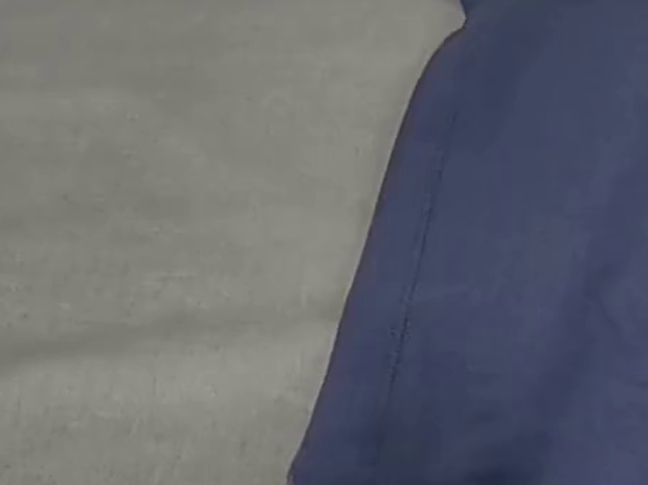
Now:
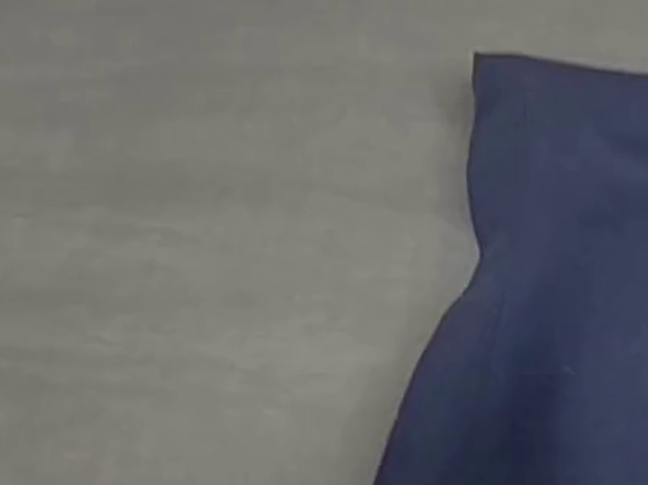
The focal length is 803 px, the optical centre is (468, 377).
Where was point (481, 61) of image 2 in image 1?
out of view
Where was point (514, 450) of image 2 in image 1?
[496, 89]
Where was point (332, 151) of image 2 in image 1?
out of view
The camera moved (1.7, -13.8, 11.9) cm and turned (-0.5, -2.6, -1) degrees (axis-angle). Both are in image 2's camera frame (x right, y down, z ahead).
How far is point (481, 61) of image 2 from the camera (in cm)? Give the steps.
Match in image 1: out of view, so can't triangulate
Estimated depth ≈ 29.3 cm
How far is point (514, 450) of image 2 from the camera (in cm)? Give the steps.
Match in image 1: (496, 89)
Lens distortion: too large to triangulate
Estimated depth ≈ 19.4 cm
